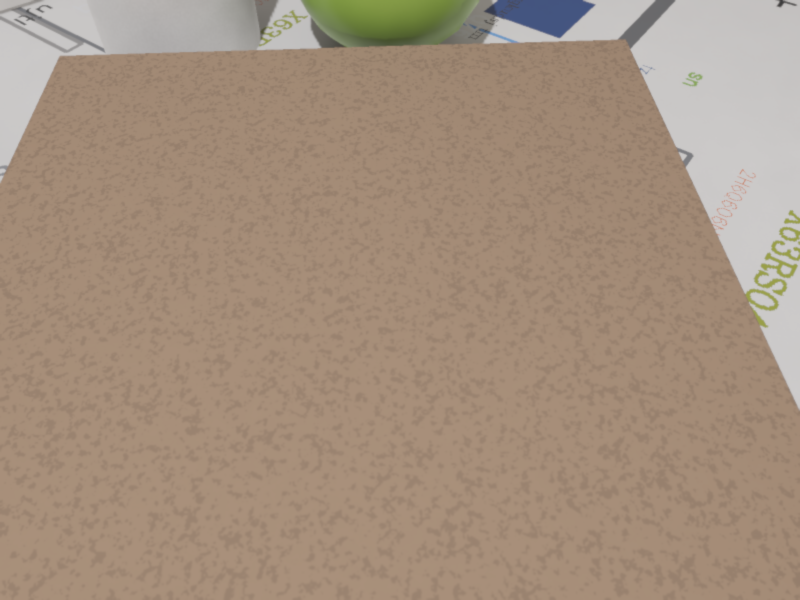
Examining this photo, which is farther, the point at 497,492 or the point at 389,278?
the point at 389,278

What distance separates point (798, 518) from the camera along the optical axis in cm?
14.6

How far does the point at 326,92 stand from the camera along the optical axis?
24.1 centimetres

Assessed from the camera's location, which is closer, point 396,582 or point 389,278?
point 396,582

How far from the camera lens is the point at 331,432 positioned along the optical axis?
159mm

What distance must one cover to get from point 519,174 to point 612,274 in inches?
1.82

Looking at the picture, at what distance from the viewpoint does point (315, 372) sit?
0.554 ft

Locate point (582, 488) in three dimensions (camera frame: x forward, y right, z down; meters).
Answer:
(0.150, 0.040, 0.041)

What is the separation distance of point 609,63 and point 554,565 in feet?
0.610

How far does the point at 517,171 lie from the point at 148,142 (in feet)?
0.393

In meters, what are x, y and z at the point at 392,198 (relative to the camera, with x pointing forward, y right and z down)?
(0.207, -0.002, -0.031)

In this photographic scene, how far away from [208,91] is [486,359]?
0.144 meters

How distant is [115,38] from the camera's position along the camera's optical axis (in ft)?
0.917

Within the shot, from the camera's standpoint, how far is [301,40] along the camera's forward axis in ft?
1.027

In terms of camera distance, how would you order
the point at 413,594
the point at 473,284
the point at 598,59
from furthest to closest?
the point at 598,59 → the point at 473,284 → the point at 413,594

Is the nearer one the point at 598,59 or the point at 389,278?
the point at 389,278

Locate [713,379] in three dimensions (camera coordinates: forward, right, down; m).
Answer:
(0.167, 0.076, 0.019)

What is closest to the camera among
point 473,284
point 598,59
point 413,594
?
point 413,594

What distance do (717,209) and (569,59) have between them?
76 millimetres

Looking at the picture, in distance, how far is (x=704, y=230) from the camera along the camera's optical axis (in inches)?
7.83

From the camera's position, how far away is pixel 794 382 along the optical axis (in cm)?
19.9

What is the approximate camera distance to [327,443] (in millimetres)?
157

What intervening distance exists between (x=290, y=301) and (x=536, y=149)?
9.6cm
